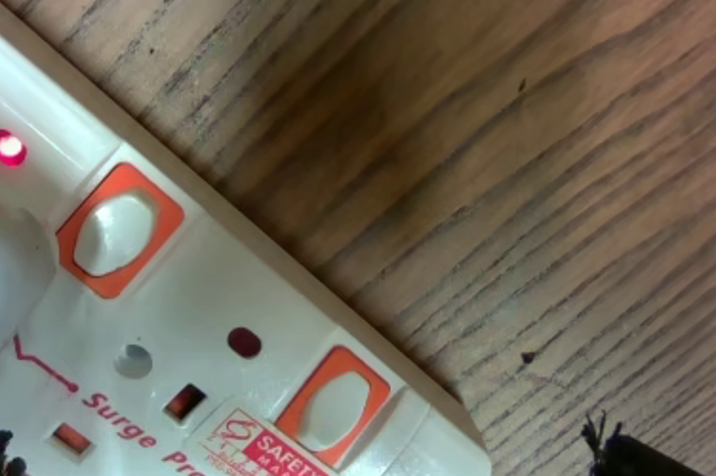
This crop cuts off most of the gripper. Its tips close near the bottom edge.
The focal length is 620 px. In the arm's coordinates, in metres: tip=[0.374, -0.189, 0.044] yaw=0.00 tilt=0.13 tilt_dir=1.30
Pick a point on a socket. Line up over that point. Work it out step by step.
Socket: pixel (212, 303)
Going straight down, the gripper lands at: (292, 379)
Error right in the image ~ -0.015 m
Error up in the image ~ 0.015 m
Image right, in the arm's axes = (cos(yaw), sin(yaw)) = (cos(0.00), sin(0.00)) = (1.000, 0.000)
Image up, in the arm's axes = (-sin(yaw), cos(yaw)) = (0.000, 1.000)
Move = error right * image right + error up * image up = -0.015 * (1.000, 0.000) + 0.015 * (0.000, 1.000) = (-0.015, 0.015) m
New position = tip + move = (0.374, -0.189) + (-0.015, 0.015) = (0.359, -0.174) m
Distance to move = sqrt((-0.015)**2 + 0.015**2) = 0.021 m
Lined up before the move (within 0.02 m)? 0.021 >= 0.02, so no
